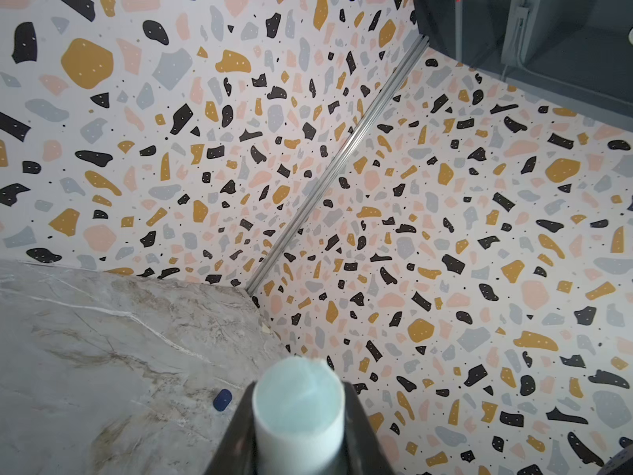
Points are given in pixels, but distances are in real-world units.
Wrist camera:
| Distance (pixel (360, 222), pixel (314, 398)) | 79.7 centimetres |
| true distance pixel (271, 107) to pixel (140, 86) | 27.5 centimetres |
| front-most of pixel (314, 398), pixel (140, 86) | Pixel (314, 398) |
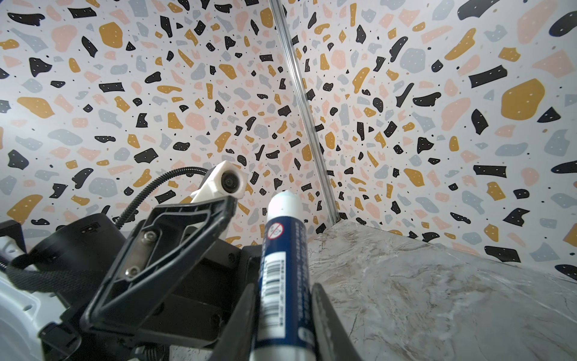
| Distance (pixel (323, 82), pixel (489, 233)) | 62.7 centimetres |
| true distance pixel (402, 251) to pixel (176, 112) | 79.9 centimetres |
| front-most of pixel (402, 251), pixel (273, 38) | Pixel (402, 251) |
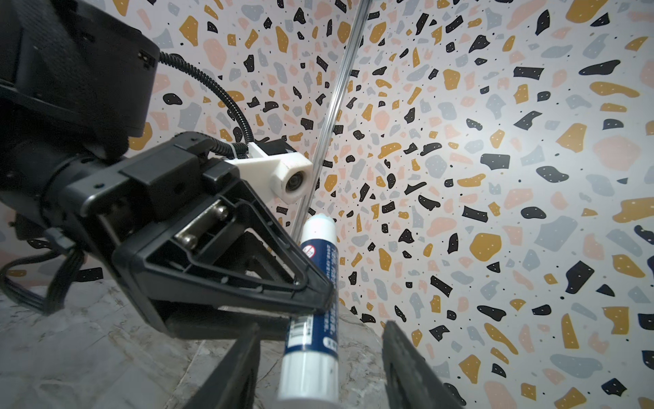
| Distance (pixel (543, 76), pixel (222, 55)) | 76.2 centimetres |
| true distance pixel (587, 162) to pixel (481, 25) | 40.1 centimetres |
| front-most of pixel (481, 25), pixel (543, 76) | Pixel (543, 76) |
